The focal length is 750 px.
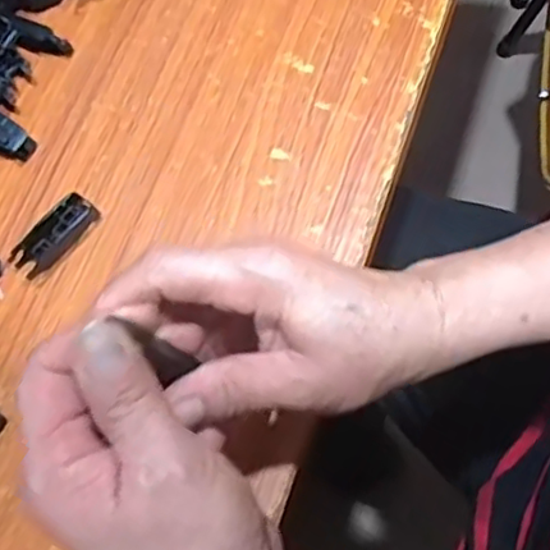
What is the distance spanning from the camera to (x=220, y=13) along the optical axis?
0.442 meters

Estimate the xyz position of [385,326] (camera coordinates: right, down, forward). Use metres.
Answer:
(0.044, 0.021, 0.301)

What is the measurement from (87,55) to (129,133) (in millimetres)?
59

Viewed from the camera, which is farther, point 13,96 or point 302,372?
point 13,96

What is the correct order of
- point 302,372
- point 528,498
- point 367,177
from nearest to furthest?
1. point 302,372
2. point 367,177
3. point 528,498

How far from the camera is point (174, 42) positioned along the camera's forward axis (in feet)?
1.446

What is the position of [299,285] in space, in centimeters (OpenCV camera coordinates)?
(1.0, 0.4, 29.0)

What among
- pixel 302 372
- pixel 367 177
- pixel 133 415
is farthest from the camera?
pixel 367 177

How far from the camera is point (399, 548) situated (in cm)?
89.5

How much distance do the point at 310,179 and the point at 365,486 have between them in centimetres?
61.0

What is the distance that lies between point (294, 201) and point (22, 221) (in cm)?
14.8

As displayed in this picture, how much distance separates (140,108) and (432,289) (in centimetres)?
21.1

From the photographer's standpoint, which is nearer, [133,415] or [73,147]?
[133,415]

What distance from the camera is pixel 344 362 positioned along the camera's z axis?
0.964ft

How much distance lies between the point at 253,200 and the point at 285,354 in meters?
0.132

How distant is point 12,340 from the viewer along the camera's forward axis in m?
0.402

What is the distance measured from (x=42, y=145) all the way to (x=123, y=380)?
0.697 ft

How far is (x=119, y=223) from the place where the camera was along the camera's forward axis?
413mm

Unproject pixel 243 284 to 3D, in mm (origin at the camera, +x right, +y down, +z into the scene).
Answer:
(-12, 3, 288)

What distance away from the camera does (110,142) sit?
428 millimetres

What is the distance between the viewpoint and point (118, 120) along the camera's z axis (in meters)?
0.431

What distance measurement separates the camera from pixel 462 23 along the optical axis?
106.0 cm

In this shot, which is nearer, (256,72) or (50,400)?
(50,400)
